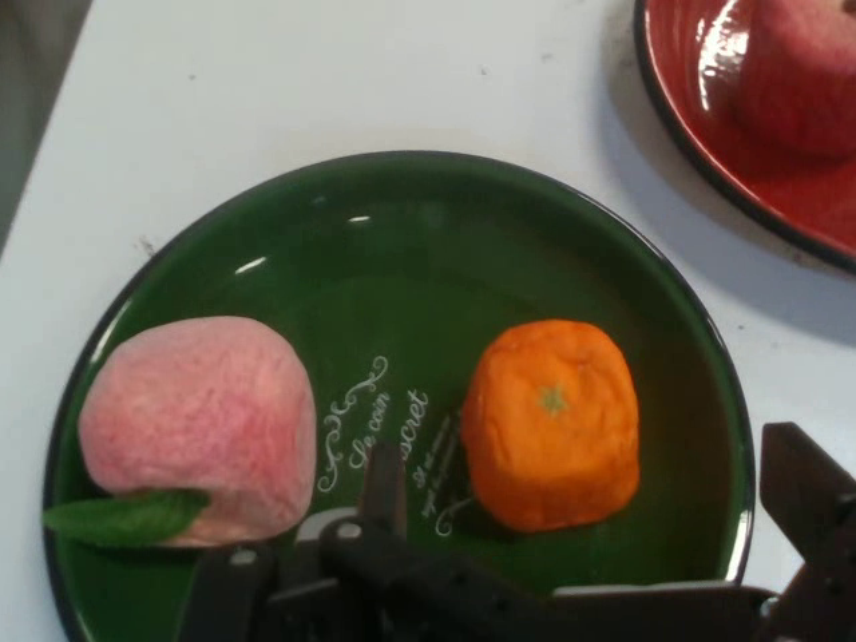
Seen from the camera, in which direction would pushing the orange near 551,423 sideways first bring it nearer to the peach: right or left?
Left.

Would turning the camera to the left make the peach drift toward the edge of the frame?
No.

